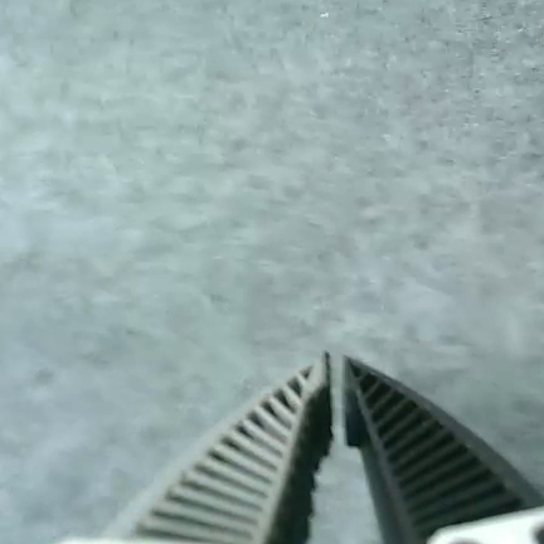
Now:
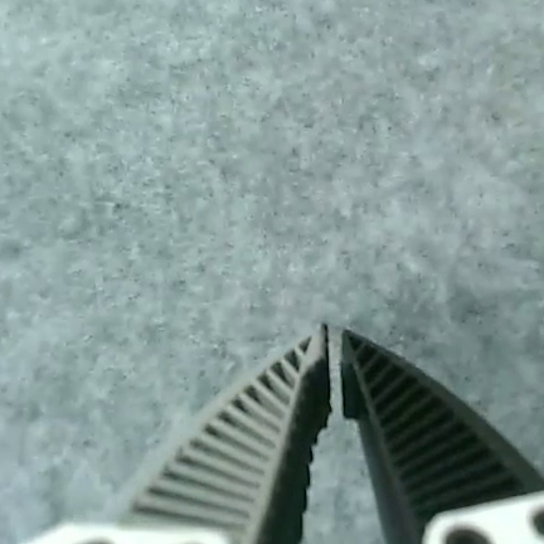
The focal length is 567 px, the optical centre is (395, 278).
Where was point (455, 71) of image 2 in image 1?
[402, 192]
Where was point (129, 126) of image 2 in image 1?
[150, 249]
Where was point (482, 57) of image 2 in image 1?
[423, 181]
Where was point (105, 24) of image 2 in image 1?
[139, 179]
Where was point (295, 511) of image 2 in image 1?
on the gripper
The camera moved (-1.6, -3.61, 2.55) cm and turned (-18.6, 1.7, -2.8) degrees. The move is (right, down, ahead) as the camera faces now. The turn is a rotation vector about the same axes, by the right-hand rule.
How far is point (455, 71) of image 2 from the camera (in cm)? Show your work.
Same point in image 1: (402, 192)
Lens distortion: small
Corrected for the turn = (402, 192) rotated by (18.6, -1.7, 2.8) degrees = (394, -14)
Disparity in y = -14 - 71 = -85 px
Pixels from centre = -14 - 278 = -292 px
Depth = (focal length * move down - pixels from centre * move ahead) / disparity = (567 * (-3.61) - (-292) * 2.55) / (-85) = (-2046.87 - (-744.6)) / (-85) = -1302.27 / (-85) = 15.3 cm
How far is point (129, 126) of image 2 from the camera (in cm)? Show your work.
Same point in image 1: (150, 249)
Lens distortion: small
Corrected for the turn = (150, 249) rotated by (18.6, -1.7, 2.8) degrees = (116, 38)
Disparity in y = 38 - 126 = -88 px
Pixels from centre = 38 - 278 = -240 px
Depth = (focal length * move down - pixels from centre * move ahead) / disparity = (567 * (-3.61) - (-240) * 2.55) / (-88) = (-2046.87 - (-612)) / (-88) = -1434.87 / (-88) = 16.3 cm
